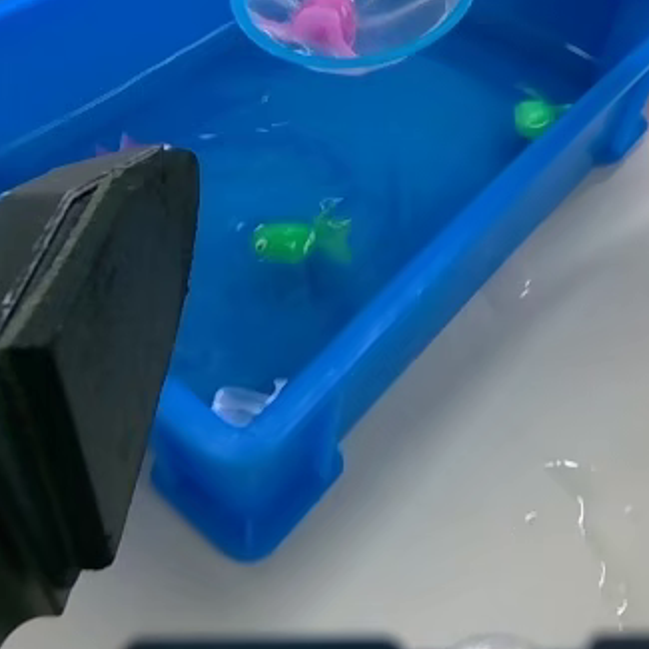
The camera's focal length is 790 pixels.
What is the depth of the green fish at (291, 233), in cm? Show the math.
Actual span ≈ 3.3 cm
Edge pixels: (252, 235), (347, 232)
Span in pixels = √((347 − 252)² + (235 − 232)²) = 95 px
Depth = focal length × actual span / span in pixels = 790 × 3.3 / 95 = 27.4 cm
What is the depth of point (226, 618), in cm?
20.2
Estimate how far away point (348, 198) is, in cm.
29.3
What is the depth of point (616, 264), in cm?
30.5
